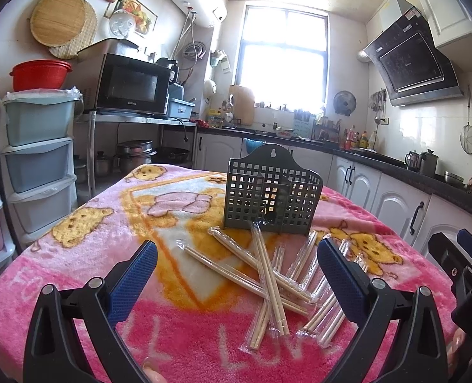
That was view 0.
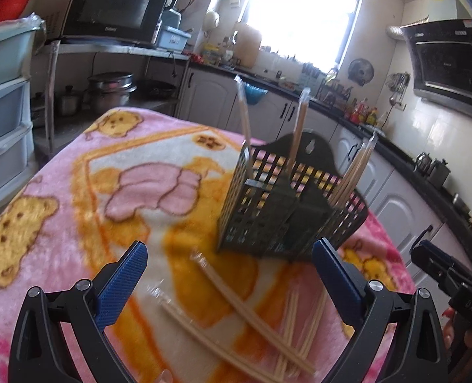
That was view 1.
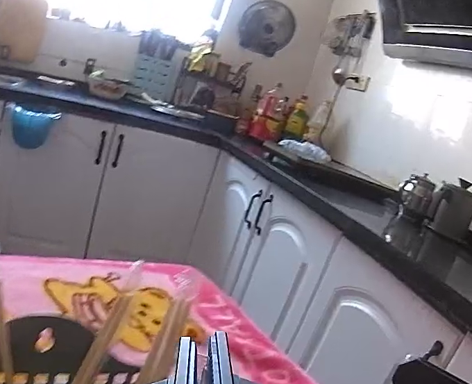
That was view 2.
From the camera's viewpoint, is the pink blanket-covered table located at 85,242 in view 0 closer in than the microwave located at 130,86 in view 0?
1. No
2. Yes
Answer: 2.
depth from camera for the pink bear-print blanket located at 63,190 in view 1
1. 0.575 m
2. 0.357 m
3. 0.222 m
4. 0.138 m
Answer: 3.
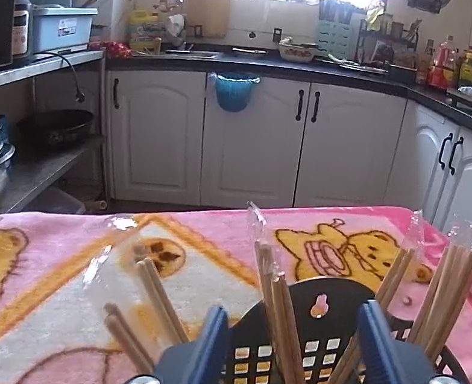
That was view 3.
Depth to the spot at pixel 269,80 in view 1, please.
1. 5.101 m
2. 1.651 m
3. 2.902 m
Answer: 2.
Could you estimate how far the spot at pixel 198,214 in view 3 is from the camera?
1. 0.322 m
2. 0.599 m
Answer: 2.
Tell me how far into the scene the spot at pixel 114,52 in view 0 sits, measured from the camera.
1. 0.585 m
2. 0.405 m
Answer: 1.
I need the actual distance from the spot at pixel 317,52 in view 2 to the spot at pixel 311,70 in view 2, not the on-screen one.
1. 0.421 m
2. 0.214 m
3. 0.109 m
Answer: 3.
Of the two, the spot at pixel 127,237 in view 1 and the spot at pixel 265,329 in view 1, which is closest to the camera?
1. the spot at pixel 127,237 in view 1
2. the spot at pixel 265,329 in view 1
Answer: 2.
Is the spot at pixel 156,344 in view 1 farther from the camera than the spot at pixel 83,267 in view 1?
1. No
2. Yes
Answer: 1.
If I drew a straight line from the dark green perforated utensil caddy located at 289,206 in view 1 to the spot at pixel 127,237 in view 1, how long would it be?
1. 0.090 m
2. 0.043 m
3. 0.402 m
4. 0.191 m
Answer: 4.
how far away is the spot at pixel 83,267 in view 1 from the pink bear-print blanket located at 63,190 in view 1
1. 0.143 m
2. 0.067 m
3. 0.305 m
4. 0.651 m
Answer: 1.
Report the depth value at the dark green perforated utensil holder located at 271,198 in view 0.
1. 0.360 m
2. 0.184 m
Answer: 1.
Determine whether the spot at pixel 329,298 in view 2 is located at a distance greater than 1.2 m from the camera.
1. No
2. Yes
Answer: 1.
